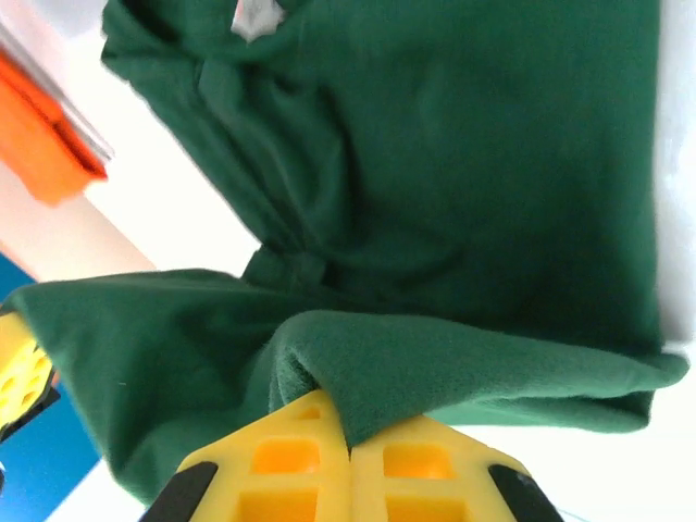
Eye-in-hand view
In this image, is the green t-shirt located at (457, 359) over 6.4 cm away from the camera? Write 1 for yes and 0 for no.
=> 1
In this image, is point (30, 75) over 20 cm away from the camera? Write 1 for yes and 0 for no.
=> 1
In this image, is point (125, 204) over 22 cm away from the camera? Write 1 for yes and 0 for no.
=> 1
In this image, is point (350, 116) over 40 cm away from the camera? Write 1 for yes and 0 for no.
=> 0
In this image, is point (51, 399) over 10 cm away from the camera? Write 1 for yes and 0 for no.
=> 1
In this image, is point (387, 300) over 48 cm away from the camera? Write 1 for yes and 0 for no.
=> 0
